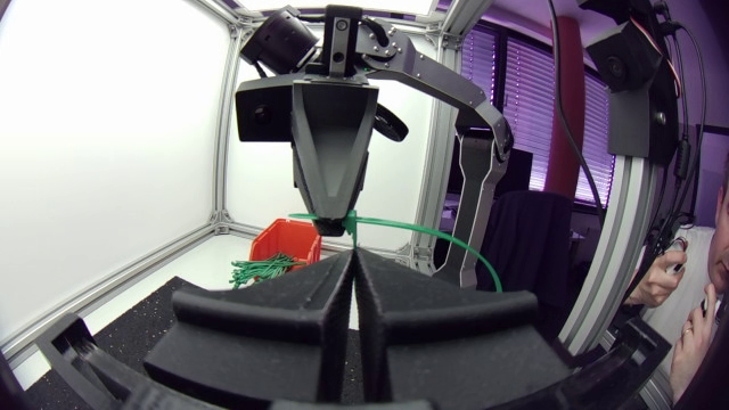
Given point (177, 236) and point (501, 14), the farther one from the lens is point (501, 14).
The red box near (288, 238) lies at roughly 0.746 m from the camera.
The additional distance from the camera to point (142, 111), beyond point (359, 117), is 0.316 m.
Of point (156, 44) and point (218, 96), the more remote from the camera is point (218, 96).
The range from the camera to point (187, 256) is 0.628 m.
